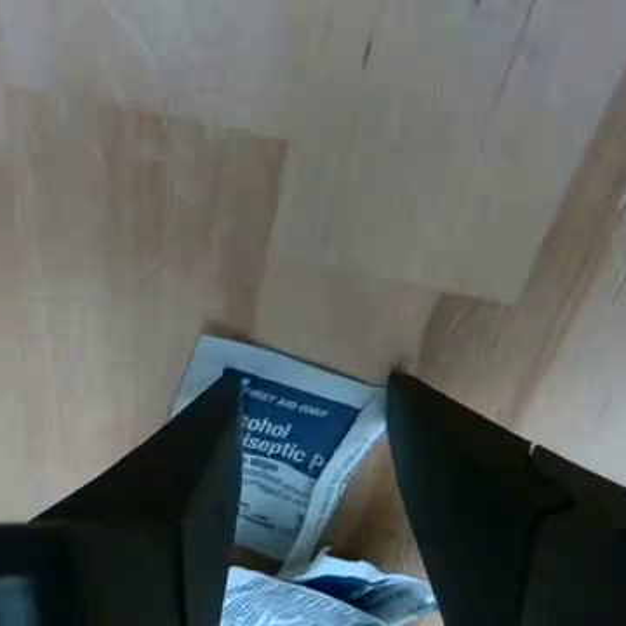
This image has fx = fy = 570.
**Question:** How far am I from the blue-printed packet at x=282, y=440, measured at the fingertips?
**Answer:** 0.5 inches

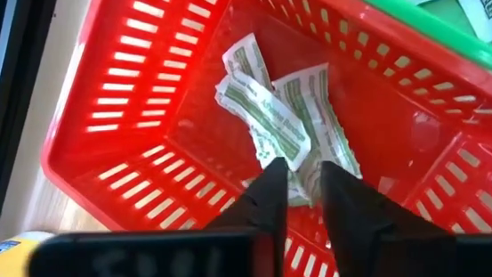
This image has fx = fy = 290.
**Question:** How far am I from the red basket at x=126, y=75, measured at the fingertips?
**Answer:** 3.4 inches

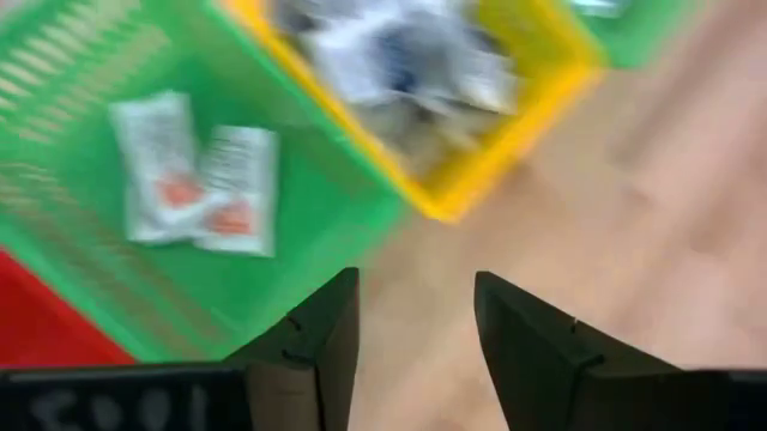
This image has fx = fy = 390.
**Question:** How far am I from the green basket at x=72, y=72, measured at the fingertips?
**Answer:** 6.8 inches

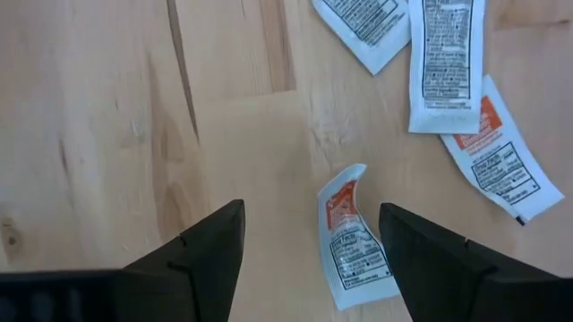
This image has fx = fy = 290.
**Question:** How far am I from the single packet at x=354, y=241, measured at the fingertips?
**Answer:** 1.2 inches

